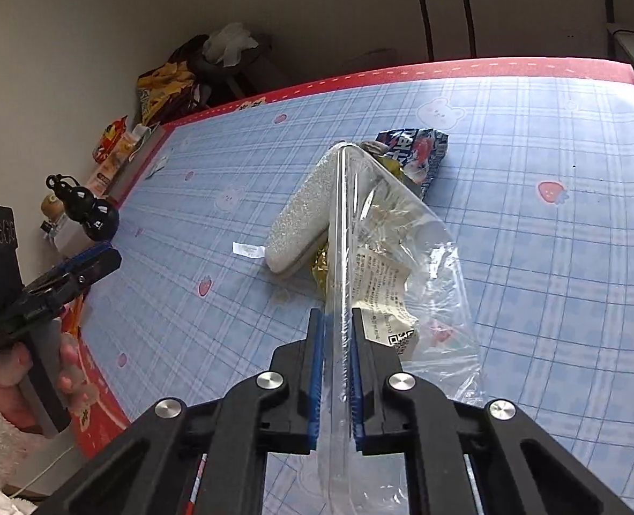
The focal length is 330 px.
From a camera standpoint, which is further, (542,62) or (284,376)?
(542,62)

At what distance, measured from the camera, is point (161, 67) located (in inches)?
44.62

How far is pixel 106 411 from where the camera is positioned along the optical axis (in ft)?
1.327

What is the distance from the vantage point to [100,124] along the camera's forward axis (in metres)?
1.048

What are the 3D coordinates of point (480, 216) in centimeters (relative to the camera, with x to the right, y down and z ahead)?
(14.6, -3.5, 26.7)

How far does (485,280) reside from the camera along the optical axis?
0.239 metres

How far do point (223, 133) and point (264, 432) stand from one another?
67.0 centimetres

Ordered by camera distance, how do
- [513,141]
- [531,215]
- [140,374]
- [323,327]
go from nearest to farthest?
[323,327] < [531,215] < [513,141] < [140,374]

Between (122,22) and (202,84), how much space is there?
0.548 m

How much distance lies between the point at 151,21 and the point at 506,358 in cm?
174.0

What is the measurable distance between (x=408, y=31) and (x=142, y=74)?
1153 mm

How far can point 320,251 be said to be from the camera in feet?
1.024

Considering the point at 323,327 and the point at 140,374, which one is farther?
the point at 140,374

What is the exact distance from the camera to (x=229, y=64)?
3.541ft

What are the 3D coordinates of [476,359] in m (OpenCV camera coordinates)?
(0.112, 0.074, 0.207)

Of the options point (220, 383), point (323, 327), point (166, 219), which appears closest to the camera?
point (323, 327)

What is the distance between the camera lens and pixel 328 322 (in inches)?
4.52

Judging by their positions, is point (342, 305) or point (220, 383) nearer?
point (342, 305)

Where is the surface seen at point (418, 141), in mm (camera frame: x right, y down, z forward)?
(101, -114, 302)

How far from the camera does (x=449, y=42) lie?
3.295 ft

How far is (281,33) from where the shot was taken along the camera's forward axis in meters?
1.189

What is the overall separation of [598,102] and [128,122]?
1505mm

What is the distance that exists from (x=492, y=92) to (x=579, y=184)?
0.174 meters
